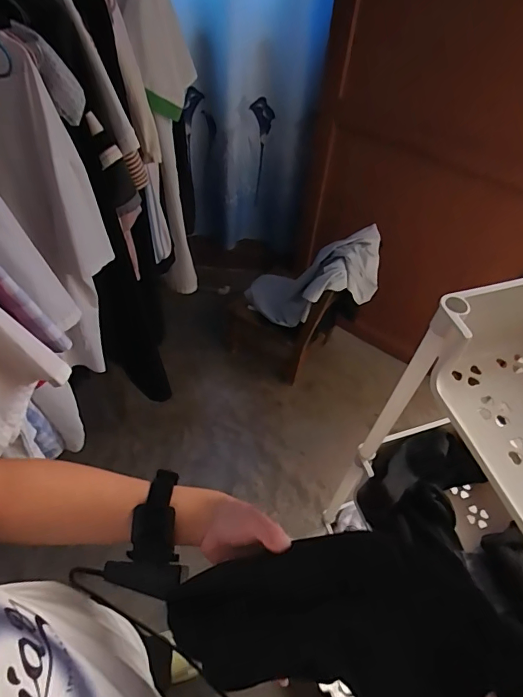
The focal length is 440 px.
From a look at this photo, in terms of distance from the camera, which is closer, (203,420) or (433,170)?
(433,170)

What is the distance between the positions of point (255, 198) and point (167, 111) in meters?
0.705

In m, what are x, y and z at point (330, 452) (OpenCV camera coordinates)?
(0.219, 0.333, 1.395)

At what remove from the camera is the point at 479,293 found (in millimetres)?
325

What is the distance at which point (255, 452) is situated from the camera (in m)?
1.444

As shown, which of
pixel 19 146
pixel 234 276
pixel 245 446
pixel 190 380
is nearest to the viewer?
pixel 19 146

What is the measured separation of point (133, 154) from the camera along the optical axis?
698 mm

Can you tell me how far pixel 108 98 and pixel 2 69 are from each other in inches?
5.45

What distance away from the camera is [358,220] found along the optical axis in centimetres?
143.8

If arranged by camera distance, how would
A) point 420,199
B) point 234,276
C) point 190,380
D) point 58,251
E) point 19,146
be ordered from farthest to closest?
1. point 234,276
2. point 190,380
3. point 420,199
4. point 58,251
5. point 19,146

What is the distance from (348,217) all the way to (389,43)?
49.6 centimetres

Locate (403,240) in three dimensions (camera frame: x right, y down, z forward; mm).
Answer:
(439, -333, 1352)

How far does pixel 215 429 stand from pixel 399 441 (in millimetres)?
1021

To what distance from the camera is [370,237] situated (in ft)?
4.063

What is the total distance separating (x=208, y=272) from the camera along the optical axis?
1.980 meters

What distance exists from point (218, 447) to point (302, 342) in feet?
1.458

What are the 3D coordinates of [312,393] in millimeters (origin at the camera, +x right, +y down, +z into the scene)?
(186, 162, 1589)

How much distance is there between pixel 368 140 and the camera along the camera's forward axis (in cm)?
129.5

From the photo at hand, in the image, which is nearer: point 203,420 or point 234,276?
point 203,420

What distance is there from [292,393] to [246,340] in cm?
27.0

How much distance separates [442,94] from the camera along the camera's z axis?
3.655ft

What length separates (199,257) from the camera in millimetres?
1928
